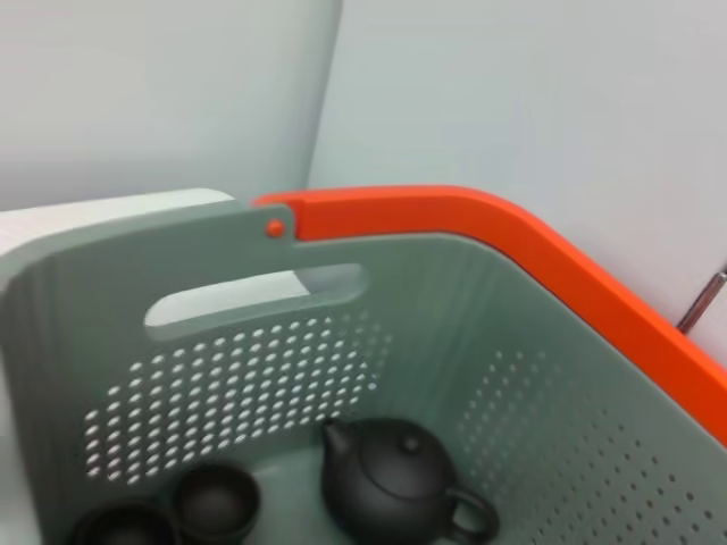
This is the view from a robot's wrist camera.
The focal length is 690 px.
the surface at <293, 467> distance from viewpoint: 43.1 cm
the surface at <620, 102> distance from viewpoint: 34.2 cm
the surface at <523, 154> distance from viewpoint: 40.8 cm
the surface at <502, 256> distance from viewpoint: 36.1 cm
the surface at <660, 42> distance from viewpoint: 31.9 cm
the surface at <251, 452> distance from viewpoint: 41.1 cm
